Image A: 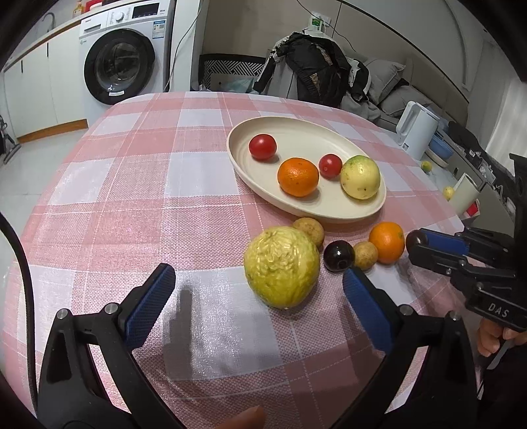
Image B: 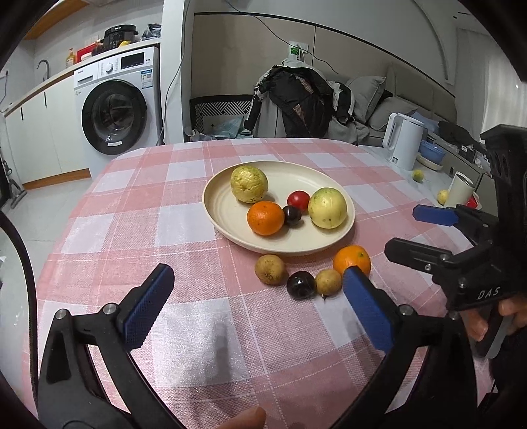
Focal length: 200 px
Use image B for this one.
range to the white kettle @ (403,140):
0.631 meters
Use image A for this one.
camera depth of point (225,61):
1.260 meters
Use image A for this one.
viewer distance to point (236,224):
0.168 meters
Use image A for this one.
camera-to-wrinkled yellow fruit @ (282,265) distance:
0.102 meters
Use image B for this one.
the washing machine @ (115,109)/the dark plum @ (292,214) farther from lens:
the washing machine
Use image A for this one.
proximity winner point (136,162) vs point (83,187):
point (83,187)
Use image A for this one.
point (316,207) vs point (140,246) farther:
point (316,207)
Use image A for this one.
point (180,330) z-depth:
0.103 meters
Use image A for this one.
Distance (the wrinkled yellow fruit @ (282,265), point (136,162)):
0.199 meters
